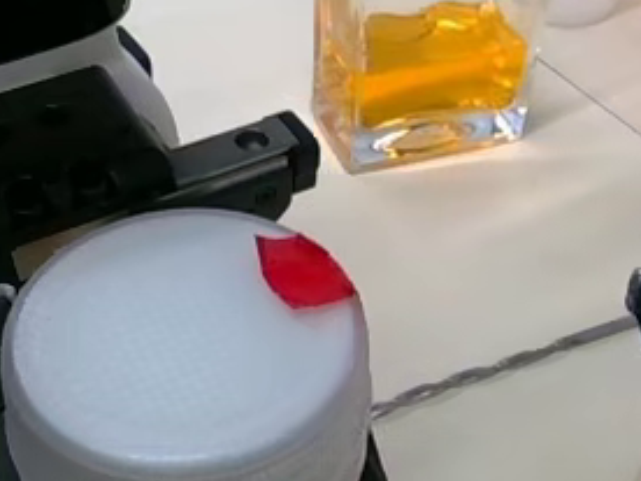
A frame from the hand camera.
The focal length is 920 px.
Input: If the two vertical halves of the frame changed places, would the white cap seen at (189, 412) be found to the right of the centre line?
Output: Yes
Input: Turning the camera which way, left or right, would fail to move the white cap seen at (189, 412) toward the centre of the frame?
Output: Right
